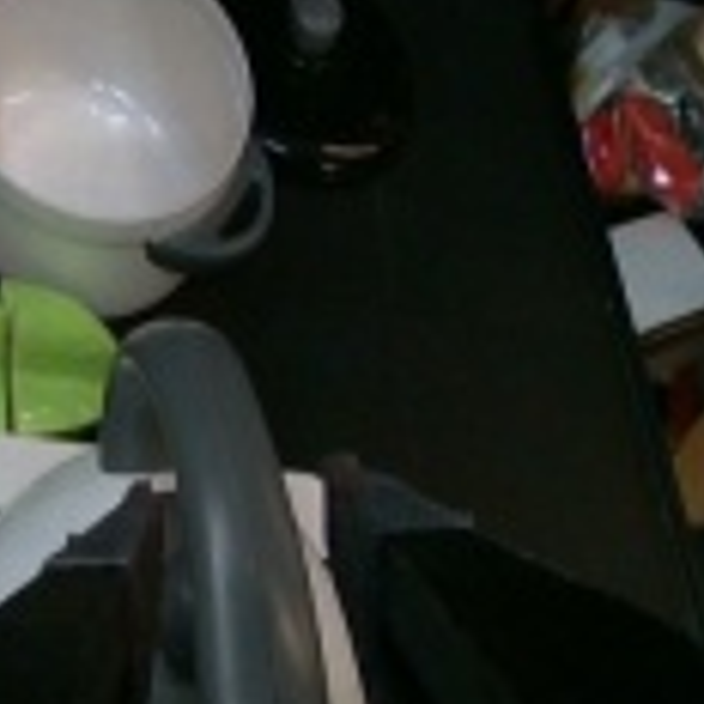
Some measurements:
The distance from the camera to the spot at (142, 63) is 414 mm.
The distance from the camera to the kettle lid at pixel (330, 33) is 466 mm.
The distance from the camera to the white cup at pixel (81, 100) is 416 mm.
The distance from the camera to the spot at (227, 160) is 385 mm.
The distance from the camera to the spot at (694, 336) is 785 mm.
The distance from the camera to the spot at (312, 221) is 442 mm.
